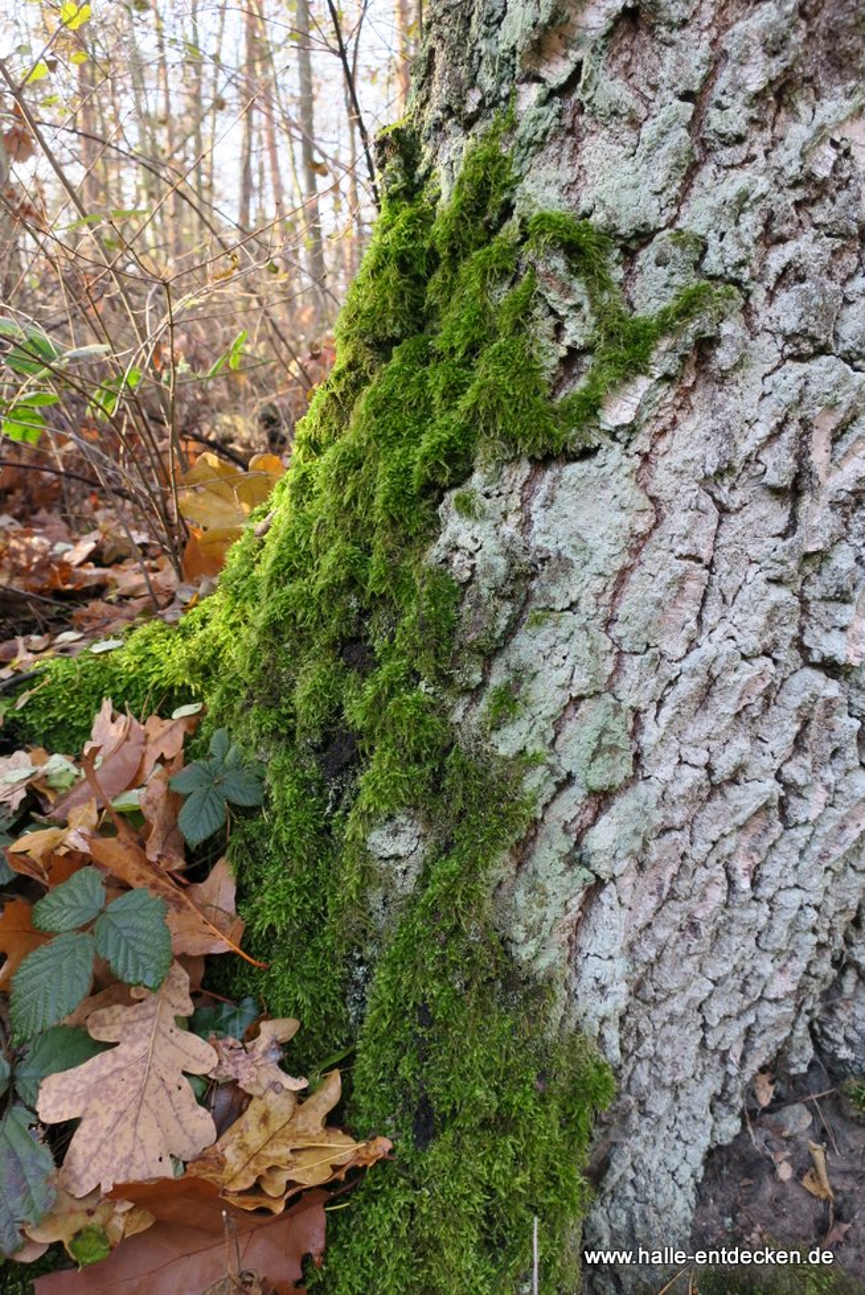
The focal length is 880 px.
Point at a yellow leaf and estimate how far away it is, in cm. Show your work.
Location: (285, 1145)
Endpoints: (187, 1168), (385, 1139)
Apparent size = √((385 − 187)² + (1168 − 1139)²) = 200 px
Real size ≈ 9.1 cm
Depth = focal length × real size ÷ apparent size = 880 × 9.1 ÷ 200 = 40.0 cm
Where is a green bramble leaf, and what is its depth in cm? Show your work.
Location: (216, 788)
Endpoints: (184, 835), (242, 751)
Apparent size = √((242 − 184)² + (835 − 751)²) = 102 px
Real size ≈ 5.5 cm
Depth = focal length × real size ÷ apparent size = 880 × 5.5 ÷ 102 = 47.5 cm
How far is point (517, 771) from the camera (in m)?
0.41
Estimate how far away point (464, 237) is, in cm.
43.4
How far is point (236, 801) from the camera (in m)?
0.47
